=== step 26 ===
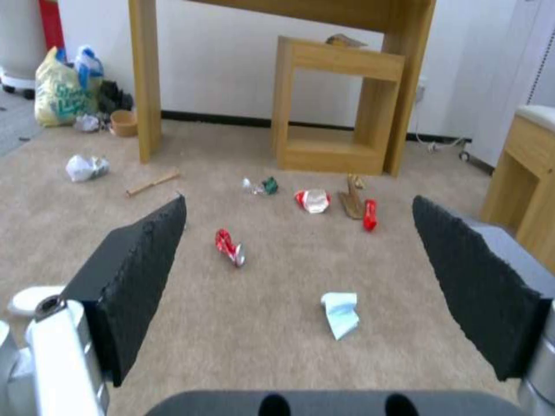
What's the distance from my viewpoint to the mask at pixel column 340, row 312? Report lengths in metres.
0.708 metres
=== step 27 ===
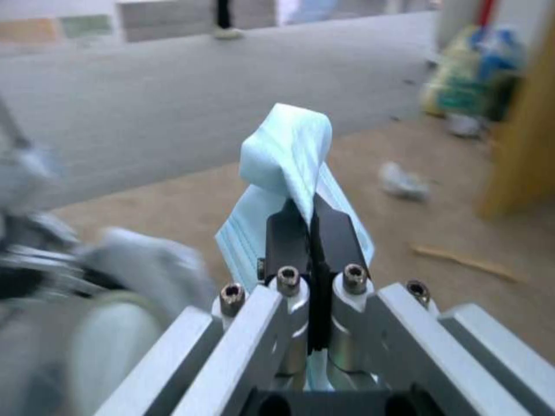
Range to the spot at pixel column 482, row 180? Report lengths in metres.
0.960 metres
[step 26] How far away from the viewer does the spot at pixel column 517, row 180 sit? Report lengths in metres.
1.174 metres
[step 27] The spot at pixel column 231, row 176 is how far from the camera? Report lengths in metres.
1.021 metres
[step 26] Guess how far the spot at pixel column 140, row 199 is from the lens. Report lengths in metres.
1.053 metres
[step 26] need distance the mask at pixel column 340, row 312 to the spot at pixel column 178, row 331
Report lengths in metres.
0.396 metres
